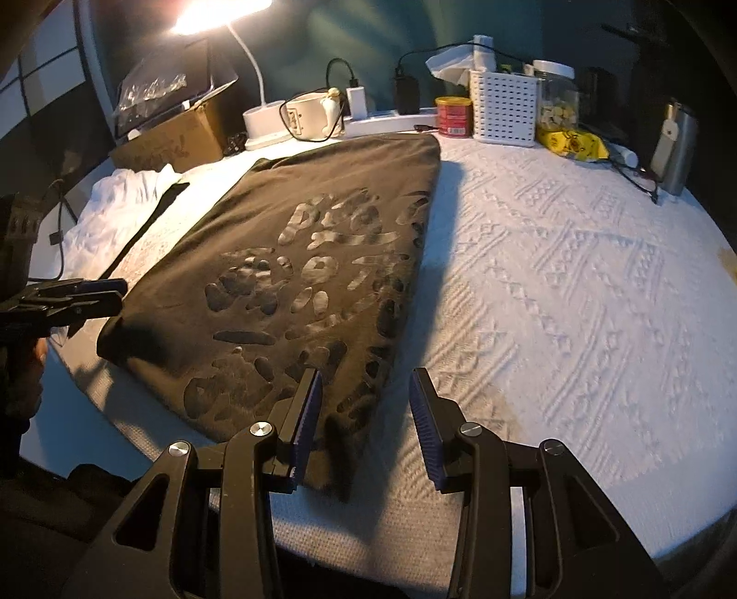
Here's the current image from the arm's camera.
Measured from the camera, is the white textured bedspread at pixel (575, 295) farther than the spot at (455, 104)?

no

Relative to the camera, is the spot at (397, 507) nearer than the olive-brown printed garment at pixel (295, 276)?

yes

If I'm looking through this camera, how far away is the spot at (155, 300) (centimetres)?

approximately 17.5 centimetres

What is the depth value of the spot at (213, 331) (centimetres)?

approximately 16.4 centimetres

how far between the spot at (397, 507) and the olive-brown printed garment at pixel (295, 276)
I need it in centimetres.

approximately 15.0 centimetres

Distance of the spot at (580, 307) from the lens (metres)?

approximately 0.154 metres

